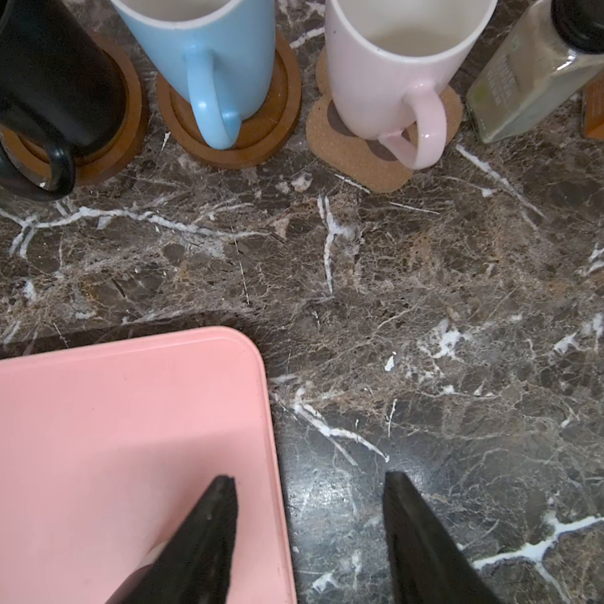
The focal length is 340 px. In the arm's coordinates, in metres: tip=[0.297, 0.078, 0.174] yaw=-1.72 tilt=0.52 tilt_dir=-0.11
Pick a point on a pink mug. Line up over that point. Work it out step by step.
Pink mug: pixel (389, 91)
Where the gripper would land: (312, 383)
Gap right in the image ≈ 0.041 m
Gap up in the image ≈ 0.156 m
Image right, in the arm's axes = (cos(yaw), sin(yaw)) = (cos(-1.72), sin(-1.72)) = (-0.149, -0.989)
Image up, in the arm's axes = (-sin(yaw), cos(yaw)) = (0.989, -0.149)
Move = gap right * image right + gap up * image up = 0.041 * (-0.149, -0.989) + 0.156 * (0.989, -0.149) = (0.148, -0.064) m
New position = tip + move = (0.297, 0.078) + (0.148, -0.064) = (0.445, 0.014) m
Distance to move = sqrt(0.148^2 + (-0.064)^2) = 0.161 m
Lined up to begin with (within 0.02 m)? 0.161 >= 0.02, so no
